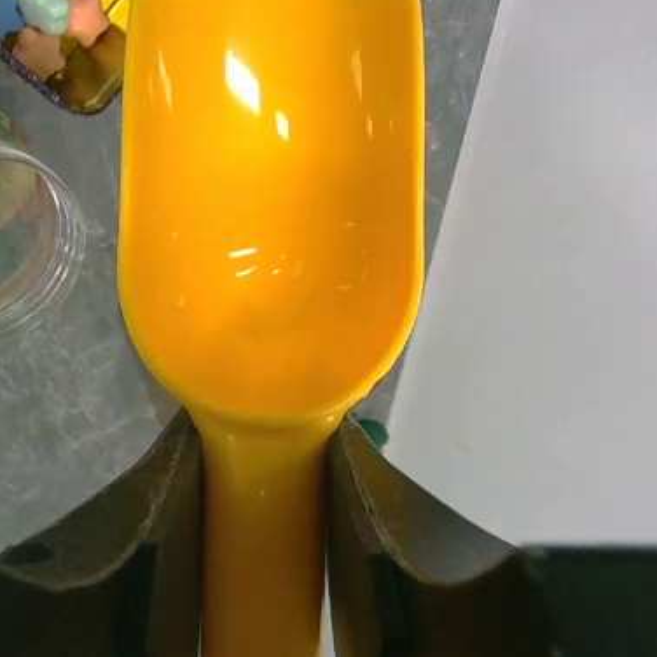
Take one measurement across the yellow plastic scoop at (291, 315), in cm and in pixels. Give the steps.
True span ≈ 5.3 cm
Opposite edges: (124, 314), (412, 317)
Span in pixels = sqrt((412 - 124)^2 + (317 - 314)^2) = 288 px
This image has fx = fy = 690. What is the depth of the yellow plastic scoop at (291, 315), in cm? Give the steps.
Depth = focal length * true span / span in pixels = 690 * 5.3 / 288 = 12.7 cm
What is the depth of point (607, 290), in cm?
55.2
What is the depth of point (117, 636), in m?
0.052
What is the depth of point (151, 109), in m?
0.125
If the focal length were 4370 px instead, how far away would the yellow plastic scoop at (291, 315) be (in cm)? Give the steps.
Depth = focal length * true span / span in pixels = 4370 * 5.3 / 288 = 80.4 cm
